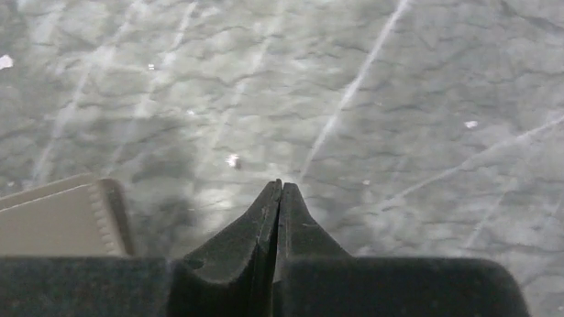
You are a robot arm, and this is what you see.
Prompt: Would you say the card holder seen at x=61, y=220 is left or right of the gripper?
Response: left

